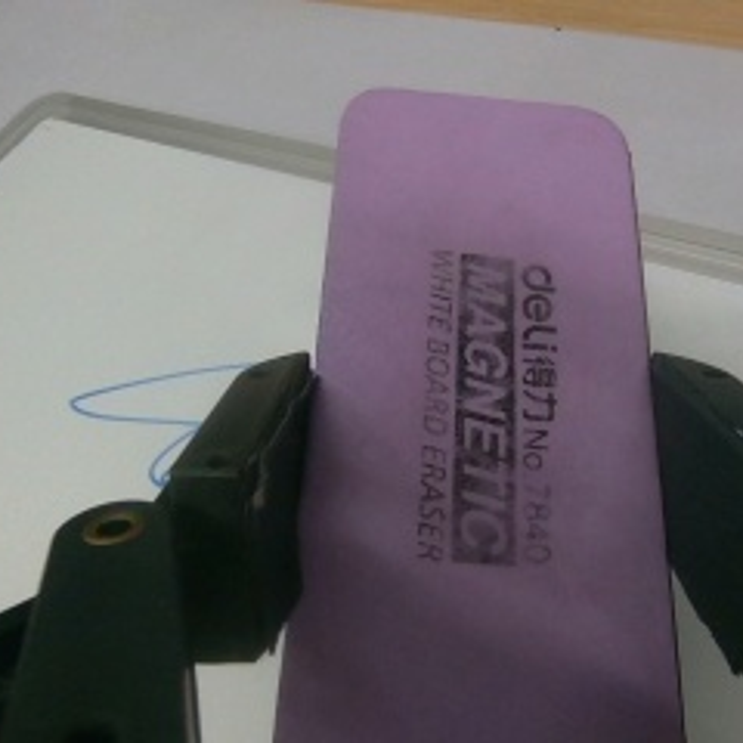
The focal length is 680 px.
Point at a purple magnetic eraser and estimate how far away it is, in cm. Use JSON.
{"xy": [481, 623], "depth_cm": 8.2}
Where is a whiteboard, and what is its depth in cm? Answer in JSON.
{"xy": [100, 273], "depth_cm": 26.8}
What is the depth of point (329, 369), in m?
0.095
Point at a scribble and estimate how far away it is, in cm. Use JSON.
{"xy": [85, 400], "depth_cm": 23.5}
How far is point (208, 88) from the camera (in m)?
0.335
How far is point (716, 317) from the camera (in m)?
0.198
